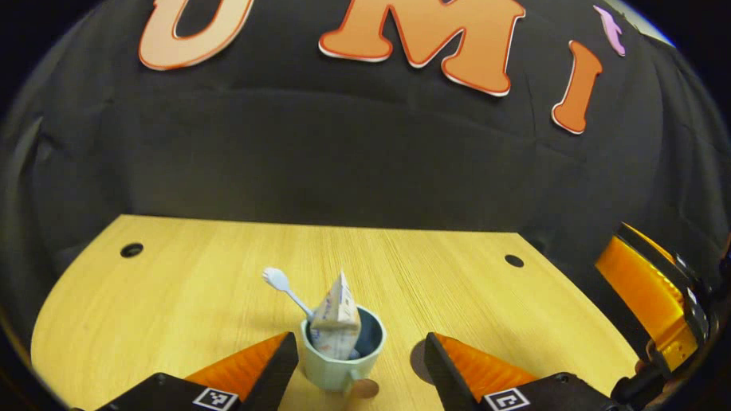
From where the camera stands, is the spot at 197,135 or the pale green cup closer? Not visible? Then just say 'can't see it'.
the pale green cup
Tell me which of the spot at 277,134 and the wooden desktop at 182,307 sits nearer to the lens. Not visible? Then just say 'can't see it'.
the wooden desktop at 182,307
How far does the spot at 279,197 lie from the point of view of this shot (cm)? Round it.
approx. 50 centimetres
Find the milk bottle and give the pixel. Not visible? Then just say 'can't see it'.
can't see it
What's the range from the camera to the spot at 406,330 (cm)? Round it.
approx. 33 centimetres
